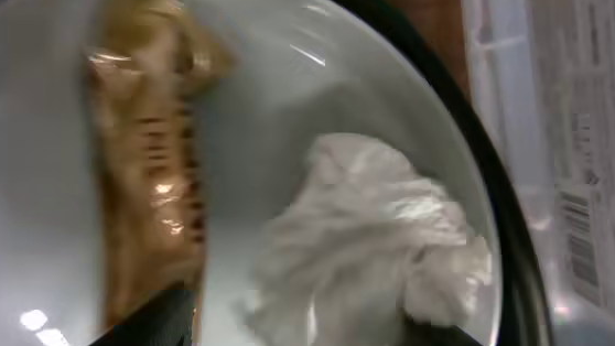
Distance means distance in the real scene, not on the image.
The straight-line distance between pixel x=60, y=208 and pixel x=333, y=157 is 9.9 centimeters.
From the lens, pixel x=368, y=257 is about 9.3 centimeters away.
The image puts pixel x=443, y=173 at a depth of 11.1 centimeters.
